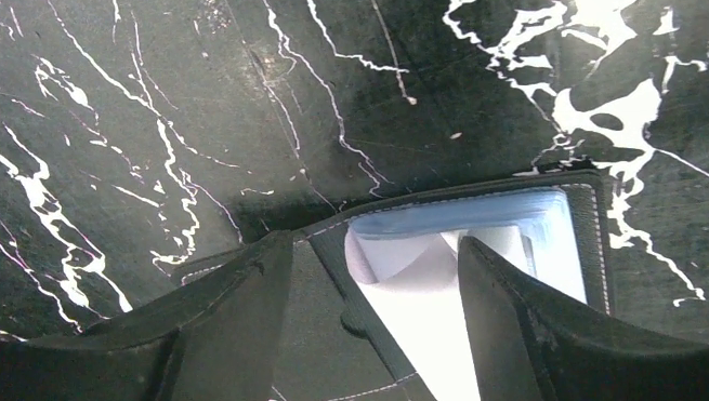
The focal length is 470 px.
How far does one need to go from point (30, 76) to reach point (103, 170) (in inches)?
1.57

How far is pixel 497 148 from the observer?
0.464 ft

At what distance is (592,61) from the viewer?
0.389 ft

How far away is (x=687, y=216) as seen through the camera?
14.3cm

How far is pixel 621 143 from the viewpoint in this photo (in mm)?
132

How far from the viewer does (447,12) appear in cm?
11.8

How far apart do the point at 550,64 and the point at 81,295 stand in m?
0.247

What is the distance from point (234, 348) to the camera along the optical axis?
0.093 metres

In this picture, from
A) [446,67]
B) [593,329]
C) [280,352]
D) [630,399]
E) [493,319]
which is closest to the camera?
[630,399]

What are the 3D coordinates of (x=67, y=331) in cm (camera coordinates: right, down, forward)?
(-16.6, 7.6, 28.1)

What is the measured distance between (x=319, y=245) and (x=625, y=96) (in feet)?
0.387

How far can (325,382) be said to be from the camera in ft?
0.851

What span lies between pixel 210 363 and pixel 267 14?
93 millimetres

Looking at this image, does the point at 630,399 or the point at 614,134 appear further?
the point at 614,134

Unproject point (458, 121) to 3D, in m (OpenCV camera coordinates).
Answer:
(0.031, -0.024, 0.138)

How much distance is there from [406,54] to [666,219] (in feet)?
0.329

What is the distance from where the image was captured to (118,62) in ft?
0.491

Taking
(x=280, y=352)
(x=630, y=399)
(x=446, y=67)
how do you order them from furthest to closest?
(x=280, y=352) → (x=446, y=67) → (x=630, y=399)

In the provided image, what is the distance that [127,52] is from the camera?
14.7 centimetres

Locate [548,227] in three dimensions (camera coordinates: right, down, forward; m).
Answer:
(0.060, 0.008, 0.143)

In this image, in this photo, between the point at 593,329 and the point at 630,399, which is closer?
the point at 630,399

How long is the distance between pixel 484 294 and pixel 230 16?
102mm

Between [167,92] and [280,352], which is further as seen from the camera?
[280,352]
